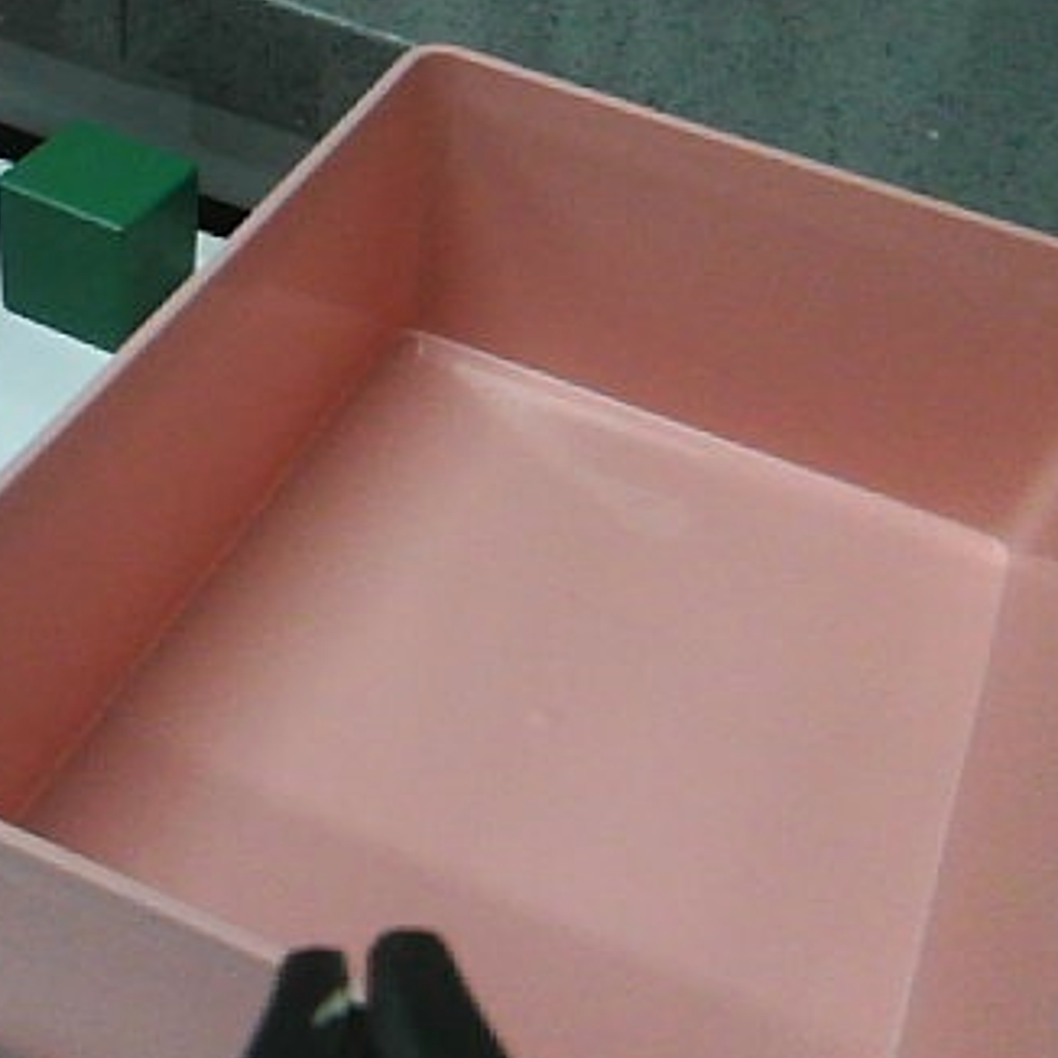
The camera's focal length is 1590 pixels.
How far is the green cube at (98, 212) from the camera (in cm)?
52.2
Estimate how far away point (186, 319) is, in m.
0.392
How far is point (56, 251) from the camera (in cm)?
51.8
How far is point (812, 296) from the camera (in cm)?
49.3
